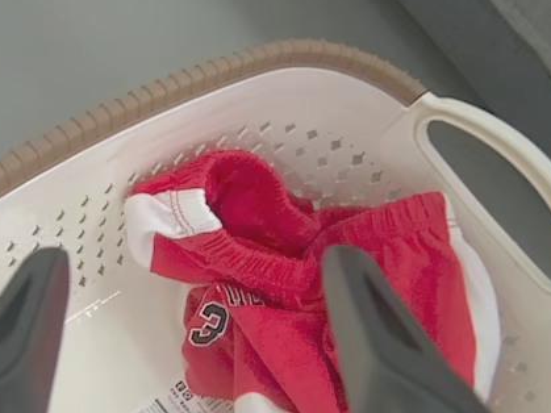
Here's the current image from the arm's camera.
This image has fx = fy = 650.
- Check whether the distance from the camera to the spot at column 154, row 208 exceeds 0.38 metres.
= Nope
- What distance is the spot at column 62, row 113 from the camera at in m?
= 0.407
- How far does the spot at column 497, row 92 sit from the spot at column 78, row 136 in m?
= 0.274
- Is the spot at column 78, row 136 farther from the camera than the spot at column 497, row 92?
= Nope
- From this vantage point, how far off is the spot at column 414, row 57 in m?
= 0.520
